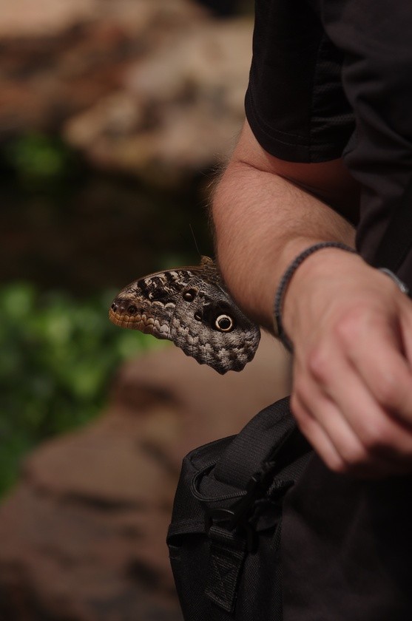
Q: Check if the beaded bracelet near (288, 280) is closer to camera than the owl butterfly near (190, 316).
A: Yes.
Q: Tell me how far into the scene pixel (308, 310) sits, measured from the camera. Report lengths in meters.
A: Somewhere near 0.63 meters.
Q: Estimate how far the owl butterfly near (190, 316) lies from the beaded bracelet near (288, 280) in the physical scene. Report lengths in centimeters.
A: Close to 16 centimeters.
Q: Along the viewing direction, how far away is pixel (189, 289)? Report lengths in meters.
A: 0.82 meters from the camera.
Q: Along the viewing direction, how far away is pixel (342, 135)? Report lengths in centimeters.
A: Estimated at 78 centimeters.
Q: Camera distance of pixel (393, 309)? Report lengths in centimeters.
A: Around 60 centimeters.
